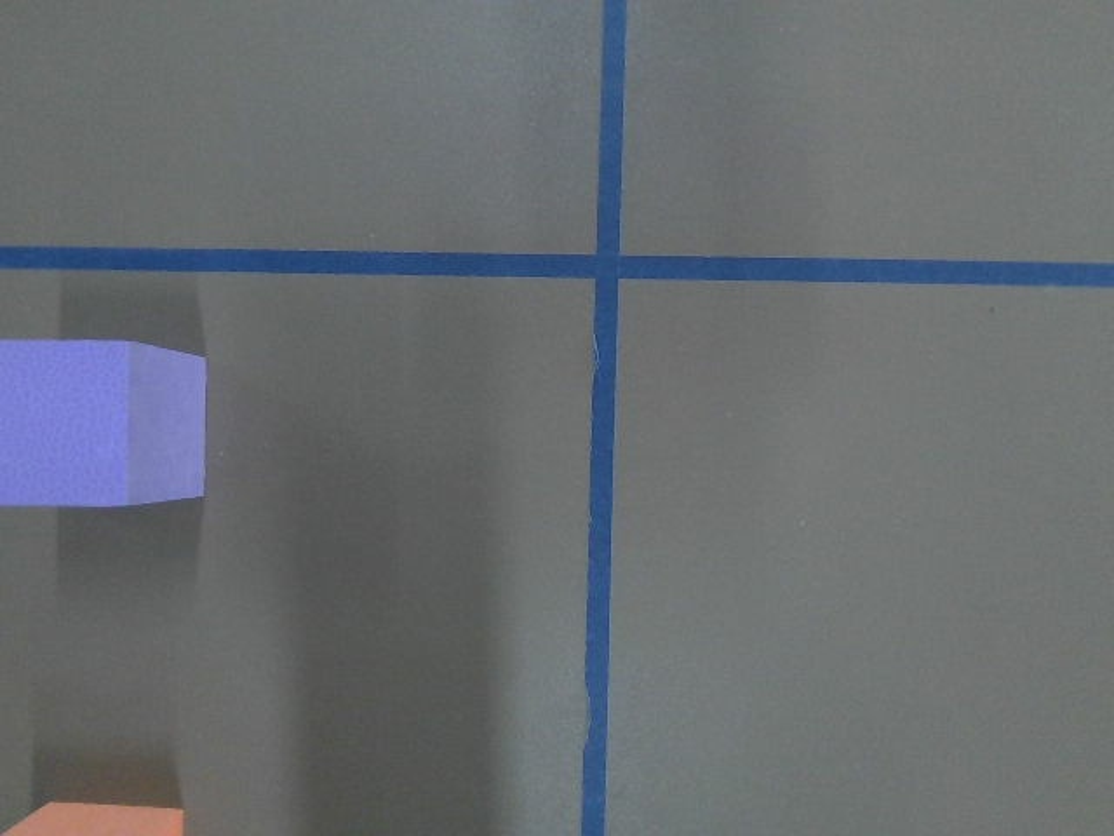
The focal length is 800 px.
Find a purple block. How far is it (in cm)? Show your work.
Position in the image: (101, 417)
Opposite edges: (102, 342), (102, 505)
Apparent size = 505 − 342 = 163 px
Actual size ≈ 5.9 cm
Depth = focal length × actual size ÷ apparent size = 800 × 5.9 ÷ 163 = 29.0 cm
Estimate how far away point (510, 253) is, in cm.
35.0
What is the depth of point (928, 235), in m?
0.35
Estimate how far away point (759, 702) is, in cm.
34.6
